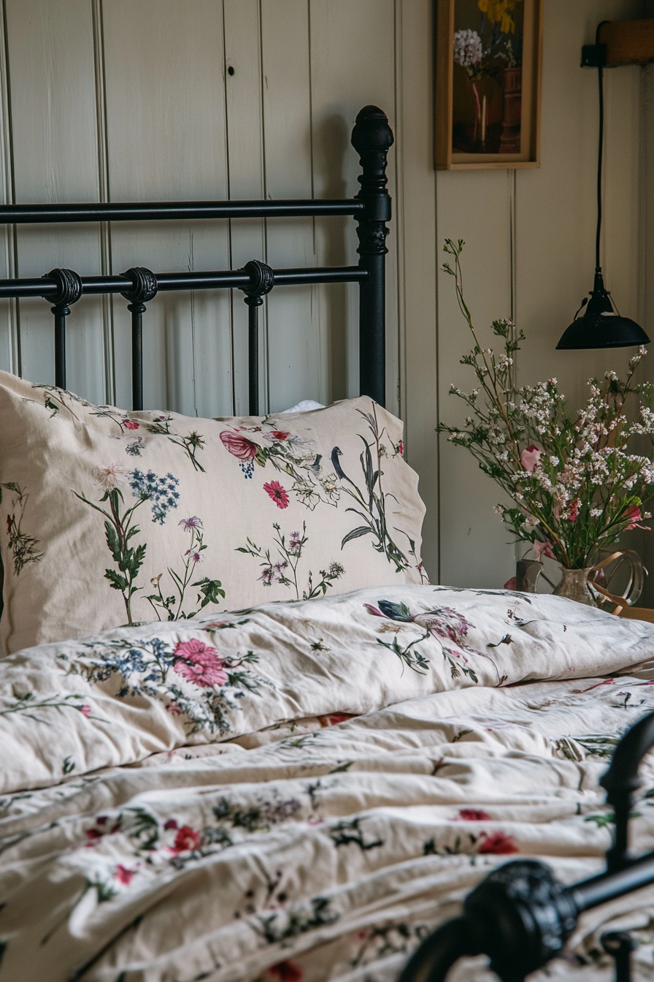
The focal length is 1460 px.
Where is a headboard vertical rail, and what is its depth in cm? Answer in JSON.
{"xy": [373, 248], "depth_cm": 229.5}
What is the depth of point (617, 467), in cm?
218.5
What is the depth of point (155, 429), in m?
1.942
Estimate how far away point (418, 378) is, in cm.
245.1
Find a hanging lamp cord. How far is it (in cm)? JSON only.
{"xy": [599, 145], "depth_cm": 254.1}
